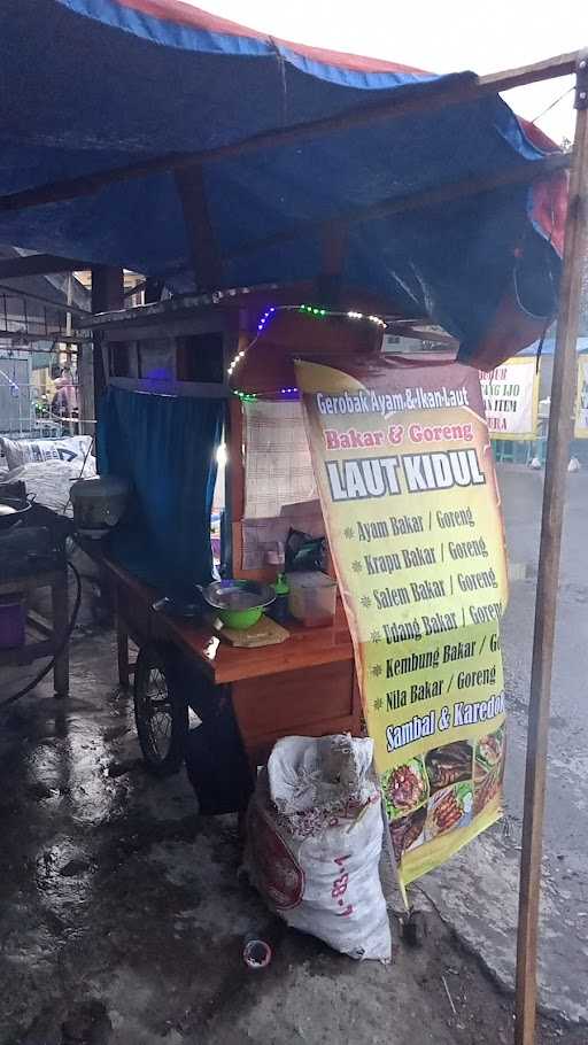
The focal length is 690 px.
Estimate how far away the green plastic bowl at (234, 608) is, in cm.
354.7
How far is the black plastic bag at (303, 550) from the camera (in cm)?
383.0
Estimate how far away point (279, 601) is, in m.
3.76
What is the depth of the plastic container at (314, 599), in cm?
361.7
